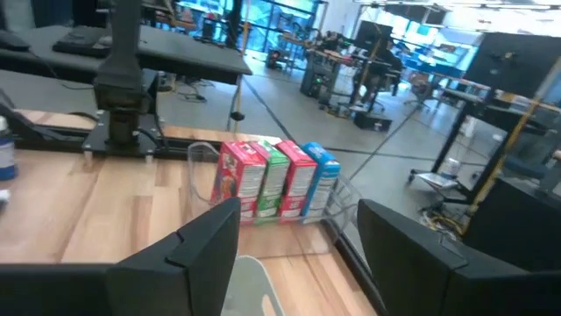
tool tip to the carton at 302,163 (cm) ... 34.1
